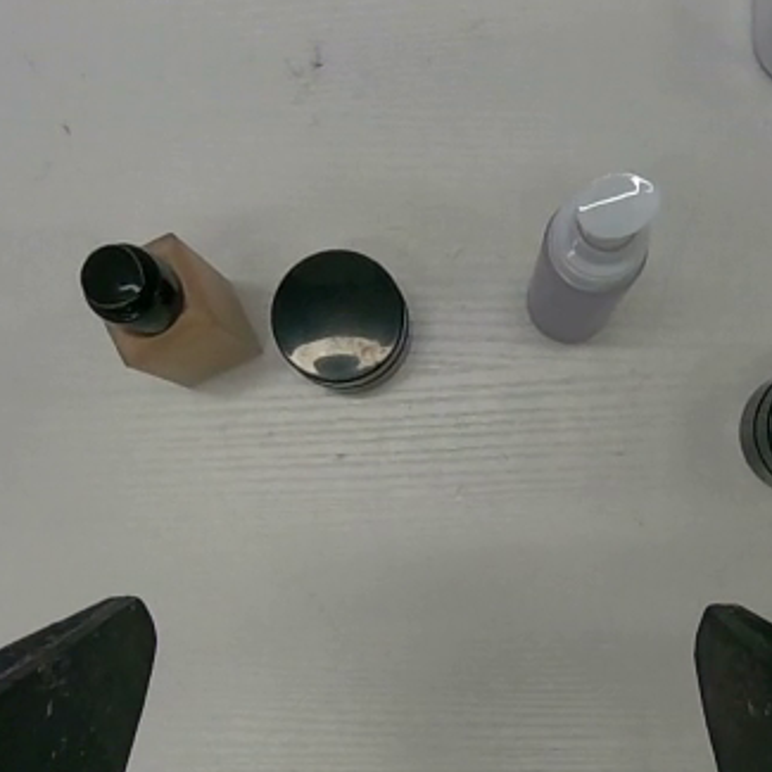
Query: If this photo were printed on thin paper and viewed from the front, which side would the white bottle at (592, 260) be on, left or right?
Result: right
Query: To switch this shot from landscape to portrait, suppose you rotate it a quarter turn to the left, counterclockwise. Would the black compact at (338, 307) then sit above or below the white bottle at (592, 260)?
Result: below
